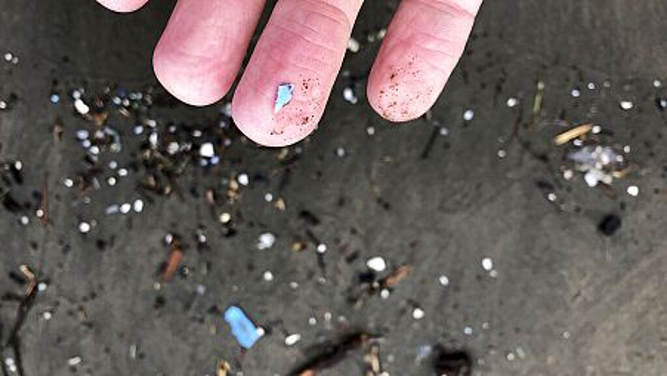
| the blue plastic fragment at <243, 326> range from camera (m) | 0.30 |
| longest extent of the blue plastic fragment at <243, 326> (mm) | 10 |
